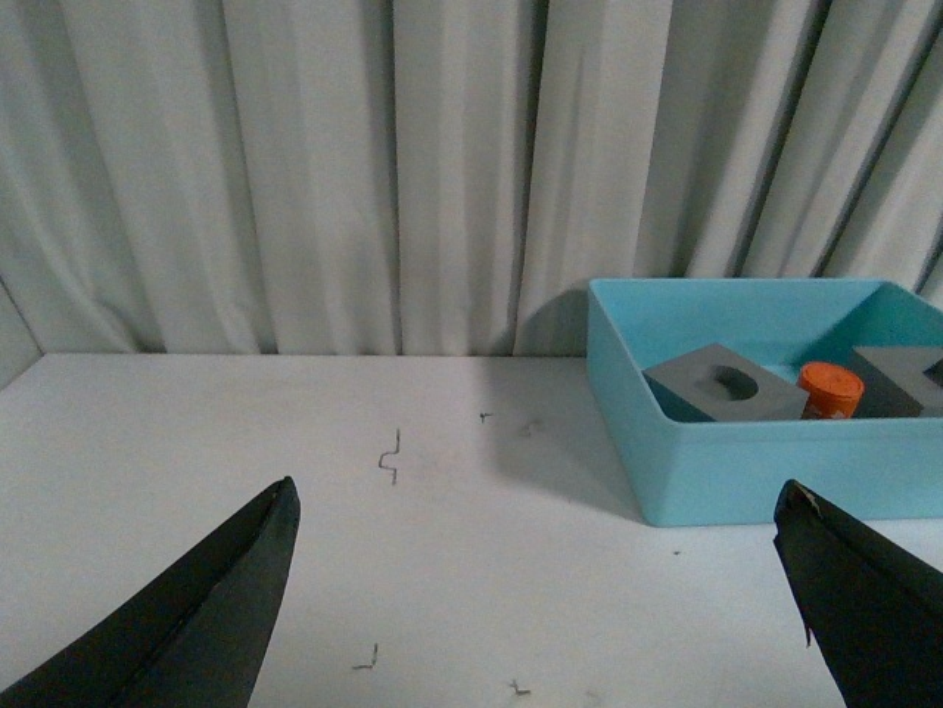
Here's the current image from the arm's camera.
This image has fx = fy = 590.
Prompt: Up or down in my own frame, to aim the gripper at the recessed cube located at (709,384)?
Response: You'd move down.

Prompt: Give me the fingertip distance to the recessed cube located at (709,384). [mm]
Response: The gap is 415 millimeters.

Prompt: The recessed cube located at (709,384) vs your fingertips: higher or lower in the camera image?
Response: The recessed cube located at (709,384) is higher in the camera image.

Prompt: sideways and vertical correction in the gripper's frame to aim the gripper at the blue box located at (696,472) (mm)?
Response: Move the gripper 146 millimeters to the right and 196 millimeters down.

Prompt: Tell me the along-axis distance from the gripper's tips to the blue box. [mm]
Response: 232 millimeters in the pointing direction.

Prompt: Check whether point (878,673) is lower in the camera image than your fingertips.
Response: Yes.

